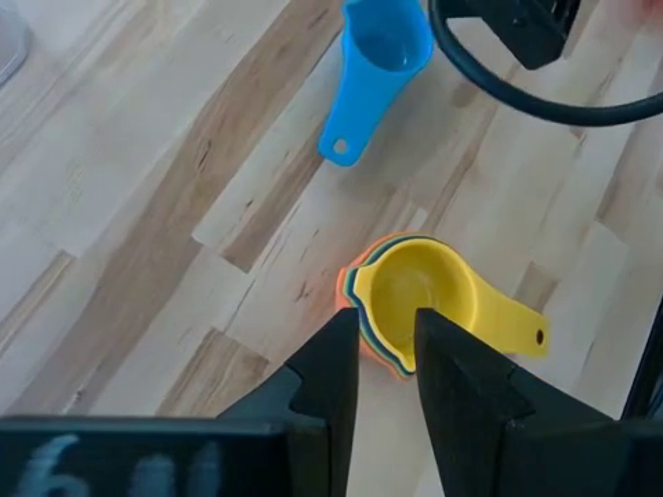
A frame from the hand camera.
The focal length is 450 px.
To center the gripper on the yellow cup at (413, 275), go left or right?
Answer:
Right
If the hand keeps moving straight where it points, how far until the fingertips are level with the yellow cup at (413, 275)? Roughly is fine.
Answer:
Approximately 16 cm
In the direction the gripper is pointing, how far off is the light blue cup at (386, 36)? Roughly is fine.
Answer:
Approximately 27 cm
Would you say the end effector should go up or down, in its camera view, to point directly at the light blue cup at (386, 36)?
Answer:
Up
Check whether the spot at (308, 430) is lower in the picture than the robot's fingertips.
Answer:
Yes
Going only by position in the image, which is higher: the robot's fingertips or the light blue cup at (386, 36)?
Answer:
The light blue cup at (386, 36)
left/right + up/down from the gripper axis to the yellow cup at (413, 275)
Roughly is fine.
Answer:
Right by 3 cm and down by 5 cm
